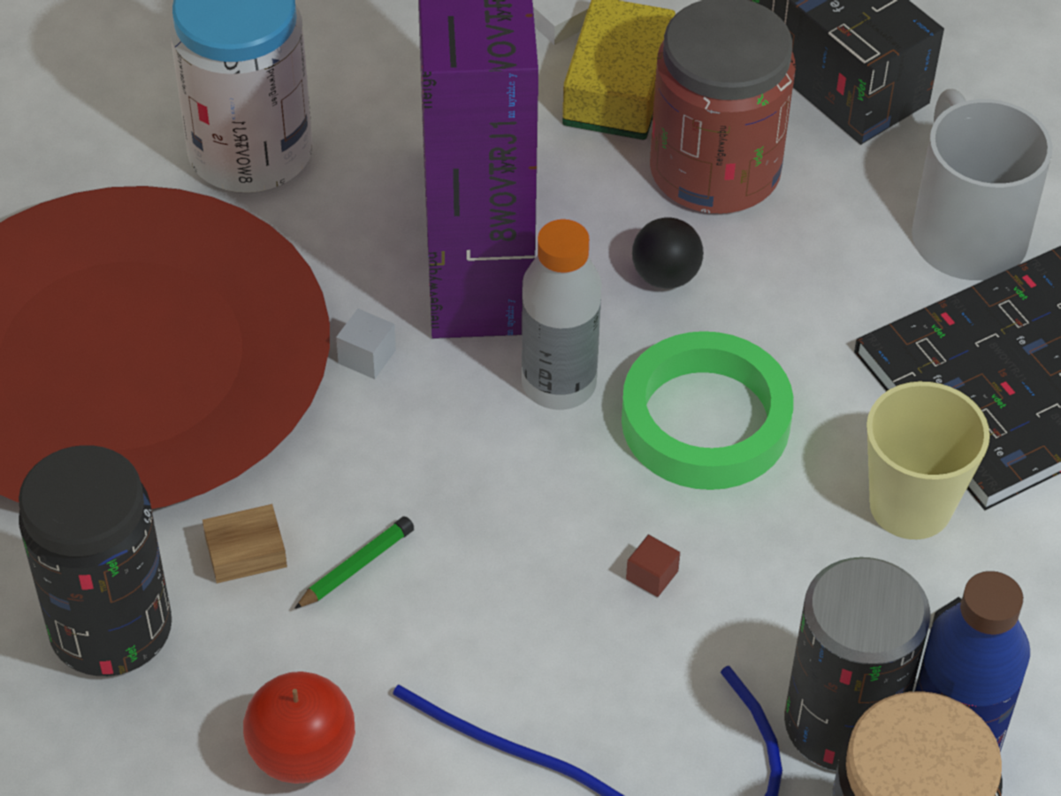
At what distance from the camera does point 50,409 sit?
4.965 feet

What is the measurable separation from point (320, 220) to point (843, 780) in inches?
22.38

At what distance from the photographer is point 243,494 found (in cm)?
148.1

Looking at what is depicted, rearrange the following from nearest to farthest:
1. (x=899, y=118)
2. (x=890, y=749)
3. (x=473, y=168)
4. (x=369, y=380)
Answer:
1. (x=890, y=749)
2. (x=473, y=168)
3. (x=369, y=380)
4. (x=899, y=118)

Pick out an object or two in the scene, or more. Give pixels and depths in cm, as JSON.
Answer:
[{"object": "plate", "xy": [154, 336], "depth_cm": 154.9}, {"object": "mug", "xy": [972, 210], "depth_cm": 154.0}]

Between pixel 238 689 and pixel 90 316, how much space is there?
29.1 cm

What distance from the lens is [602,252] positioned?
5.252 feet

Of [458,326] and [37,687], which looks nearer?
[37,687]

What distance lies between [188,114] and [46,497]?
1.191 ft

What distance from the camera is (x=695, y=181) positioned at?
62.82 inches

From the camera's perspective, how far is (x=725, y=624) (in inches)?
56.22

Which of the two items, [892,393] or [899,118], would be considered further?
[899,118]

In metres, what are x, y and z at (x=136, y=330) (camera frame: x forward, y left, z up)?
(1.552, 0.246, 0.042)

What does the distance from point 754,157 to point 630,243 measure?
0.098m

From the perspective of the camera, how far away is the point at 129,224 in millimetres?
1597

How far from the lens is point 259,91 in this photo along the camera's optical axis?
5.093 ft

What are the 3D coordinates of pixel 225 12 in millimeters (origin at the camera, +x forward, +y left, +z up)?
(1540, 190, 239)

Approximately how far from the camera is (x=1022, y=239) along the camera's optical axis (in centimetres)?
157.3
